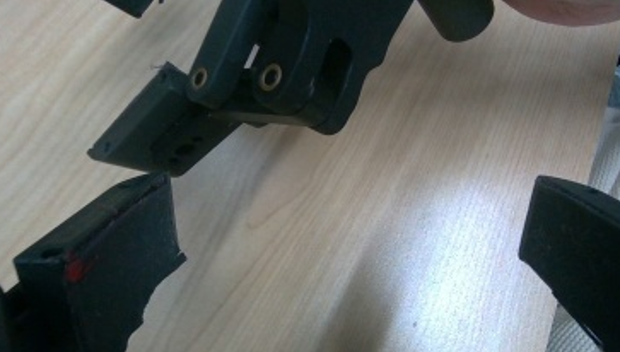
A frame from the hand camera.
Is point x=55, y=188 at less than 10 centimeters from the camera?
no
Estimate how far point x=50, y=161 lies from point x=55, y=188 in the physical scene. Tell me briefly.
Around 1.4 centimeters, point to point.
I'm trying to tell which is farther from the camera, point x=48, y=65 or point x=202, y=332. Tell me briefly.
Point x=48, y=65, it's more distant.
